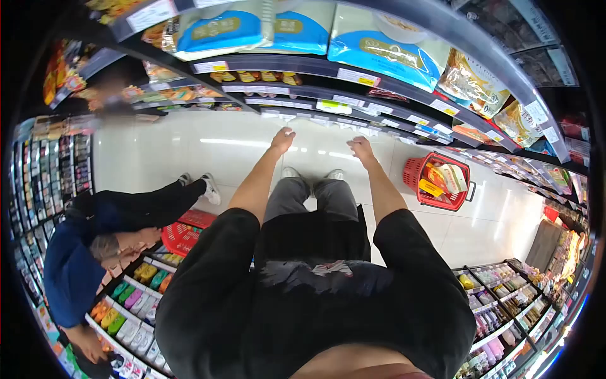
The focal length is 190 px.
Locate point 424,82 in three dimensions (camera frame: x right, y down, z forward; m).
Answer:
(0.266, -0.246, 0.319)

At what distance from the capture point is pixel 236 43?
0.283m

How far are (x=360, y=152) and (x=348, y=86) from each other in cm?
23.1

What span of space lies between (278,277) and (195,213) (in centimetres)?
138.3

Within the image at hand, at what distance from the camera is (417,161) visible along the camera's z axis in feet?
3.568

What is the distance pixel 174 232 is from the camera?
117.6cm

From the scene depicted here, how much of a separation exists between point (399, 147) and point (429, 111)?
2.284ft

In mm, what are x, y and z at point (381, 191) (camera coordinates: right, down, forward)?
(193, -2, 468)

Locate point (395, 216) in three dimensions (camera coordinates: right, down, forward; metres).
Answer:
(0.187, 0.050, 0.373)

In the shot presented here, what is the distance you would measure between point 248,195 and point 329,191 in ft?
1.647

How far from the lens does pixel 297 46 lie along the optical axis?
312mm

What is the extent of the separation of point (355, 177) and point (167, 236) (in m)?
1.411

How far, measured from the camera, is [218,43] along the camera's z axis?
0.947 ft

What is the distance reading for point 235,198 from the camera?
386 millimetres

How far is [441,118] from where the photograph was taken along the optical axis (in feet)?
1.919

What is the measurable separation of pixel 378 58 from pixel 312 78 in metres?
0.304

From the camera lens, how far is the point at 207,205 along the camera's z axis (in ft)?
4.353

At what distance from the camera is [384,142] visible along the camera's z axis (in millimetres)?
1240
